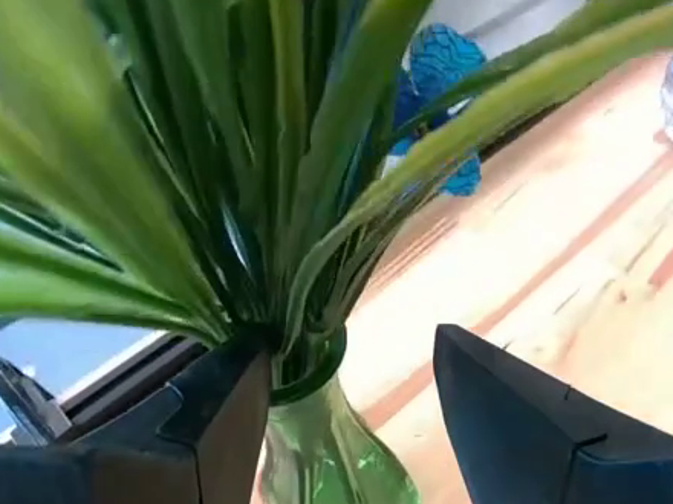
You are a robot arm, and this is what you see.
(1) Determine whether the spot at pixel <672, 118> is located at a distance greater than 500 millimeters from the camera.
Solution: No.
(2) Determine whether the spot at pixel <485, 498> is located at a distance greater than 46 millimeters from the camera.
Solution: Yes.
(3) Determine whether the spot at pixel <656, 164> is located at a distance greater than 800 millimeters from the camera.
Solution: No.
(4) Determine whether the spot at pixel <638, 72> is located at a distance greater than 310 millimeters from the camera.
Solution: Yes.
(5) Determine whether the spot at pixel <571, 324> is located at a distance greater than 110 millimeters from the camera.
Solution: Yes.
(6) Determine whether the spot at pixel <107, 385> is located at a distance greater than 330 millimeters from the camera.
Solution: No.
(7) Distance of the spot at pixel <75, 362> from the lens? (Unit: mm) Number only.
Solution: 277
